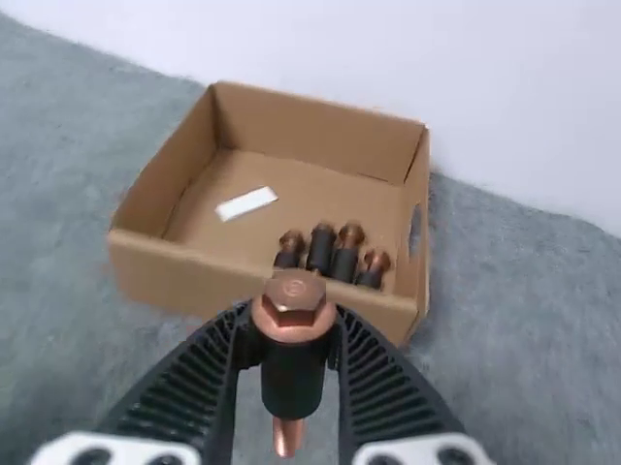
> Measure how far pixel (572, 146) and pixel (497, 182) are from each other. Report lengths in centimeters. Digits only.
7.3
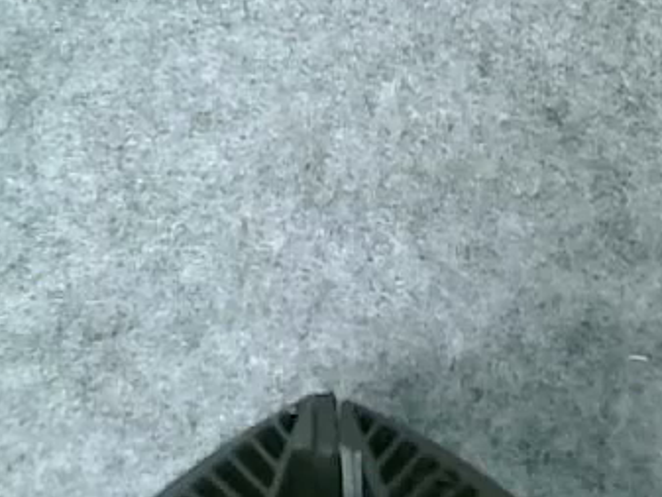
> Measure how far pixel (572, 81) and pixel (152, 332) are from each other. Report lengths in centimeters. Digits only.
10.5
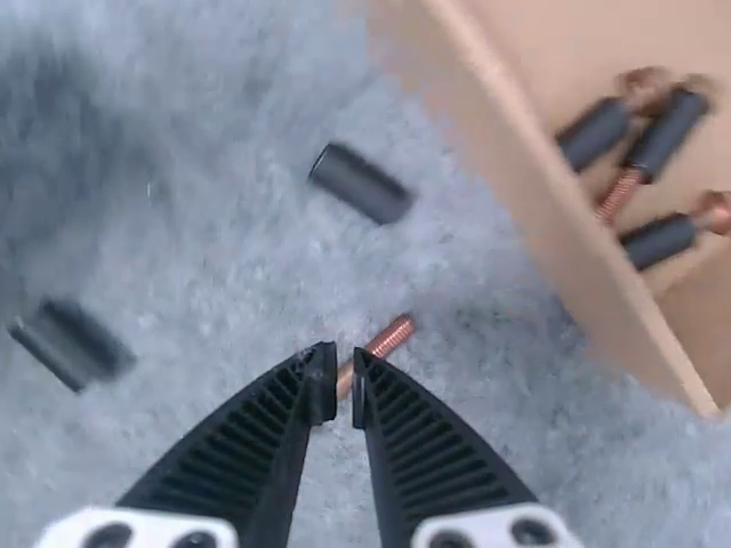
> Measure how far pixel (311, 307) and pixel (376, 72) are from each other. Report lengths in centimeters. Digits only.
9.8
